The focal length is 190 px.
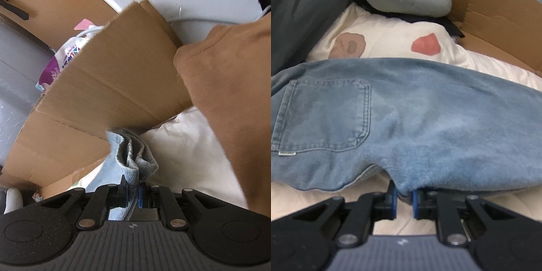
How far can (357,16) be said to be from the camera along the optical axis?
14.32 inches

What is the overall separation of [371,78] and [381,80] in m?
0.02

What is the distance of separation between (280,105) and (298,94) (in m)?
0.04

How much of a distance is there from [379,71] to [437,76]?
9.6 cm

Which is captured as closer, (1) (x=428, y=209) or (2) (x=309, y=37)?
(1) (x=428, y=209)

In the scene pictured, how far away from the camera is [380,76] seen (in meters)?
0.29

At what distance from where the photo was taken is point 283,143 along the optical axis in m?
0.21

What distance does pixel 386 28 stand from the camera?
1.140ft

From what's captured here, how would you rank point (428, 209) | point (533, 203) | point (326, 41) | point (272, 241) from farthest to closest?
point (326, 41), point (533, 203), point (428, 209), point (272, 241)

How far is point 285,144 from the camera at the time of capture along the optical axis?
0.706ft

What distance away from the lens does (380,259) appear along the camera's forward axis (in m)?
0.05

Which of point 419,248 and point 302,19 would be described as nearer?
point 419,248

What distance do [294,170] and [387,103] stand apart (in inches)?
6.35

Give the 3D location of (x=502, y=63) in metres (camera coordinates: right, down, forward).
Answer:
(0.250, -0.187, 0.409)

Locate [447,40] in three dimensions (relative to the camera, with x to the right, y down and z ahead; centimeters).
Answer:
(9.4, -21.7, 37.9)

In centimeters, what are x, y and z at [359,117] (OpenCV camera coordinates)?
(-6.6, -2.6, 25.4)

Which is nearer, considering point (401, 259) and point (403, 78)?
point (401, 259)

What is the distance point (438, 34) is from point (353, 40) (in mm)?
185

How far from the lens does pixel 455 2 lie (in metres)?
0.46

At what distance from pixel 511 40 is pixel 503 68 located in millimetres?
163

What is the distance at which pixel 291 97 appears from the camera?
0.820 feet

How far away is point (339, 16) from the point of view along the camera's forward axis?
0.34 m

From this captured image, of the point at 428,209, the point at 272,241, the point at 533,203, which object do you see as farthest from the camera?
the point at 533,203
